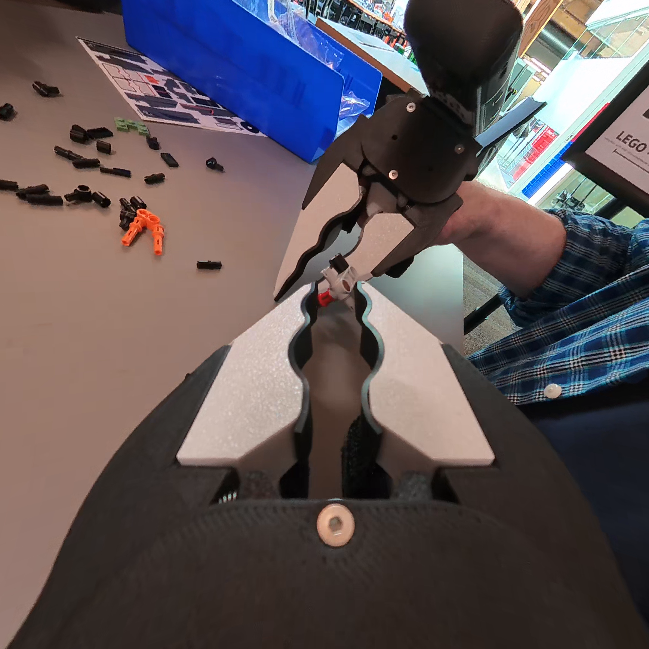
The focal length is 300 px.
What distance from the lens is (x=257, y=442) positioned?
2.65 inches

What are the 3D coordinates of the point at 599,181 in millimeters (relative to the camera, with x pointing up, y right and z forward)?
(234, 451, 465)

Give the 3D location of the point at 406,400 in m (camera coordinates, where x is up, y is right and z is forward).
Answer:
(-0.019, 0.021, 0.075)

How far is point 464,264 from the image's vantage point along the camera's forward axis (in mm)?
2274

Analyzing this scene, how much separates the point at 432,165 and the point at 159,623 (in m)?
0.21

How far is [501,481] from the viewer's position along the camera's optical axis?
0.191 ft

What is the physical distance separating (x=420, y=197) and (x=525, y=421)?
154mm

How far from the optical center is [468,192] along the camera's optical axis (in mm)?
235

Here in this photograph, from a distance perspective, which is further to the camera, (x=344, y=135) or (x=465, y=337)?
(x=465, y=337)

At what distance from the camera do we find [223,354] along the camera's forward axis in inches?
3.63

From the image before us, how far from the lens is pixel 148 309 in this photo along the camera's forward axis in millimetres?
180

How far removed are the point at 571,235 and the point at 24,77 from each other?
500mm

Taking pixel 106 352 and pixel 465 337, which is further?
pixel 465 337

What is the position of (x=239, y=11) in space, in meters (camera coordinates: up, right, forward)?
(0.320, -0.086, 0.302)

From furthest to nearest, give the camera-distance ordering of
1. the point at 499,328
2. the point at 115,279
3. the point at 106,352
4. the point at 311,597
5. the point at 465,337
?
the point at 499,328 → the point at 465,337 → the point at 115,279 → the point at 106,352 → the point at 311,597

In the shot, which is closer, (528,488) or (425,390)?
(528,488)

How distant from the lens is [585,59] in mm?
3986

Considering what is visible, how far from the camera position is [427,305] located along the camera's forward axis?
308 millimetres

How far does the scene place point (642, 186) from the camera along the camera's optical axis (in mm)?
429

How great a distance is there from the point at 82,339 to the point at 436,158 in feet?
0.72

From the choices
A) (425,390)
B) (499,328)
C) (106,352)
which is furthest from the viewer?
(499,328)

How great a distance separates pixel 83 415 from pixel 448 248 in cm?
42.4

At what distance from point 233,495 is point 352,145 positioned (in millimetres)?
203
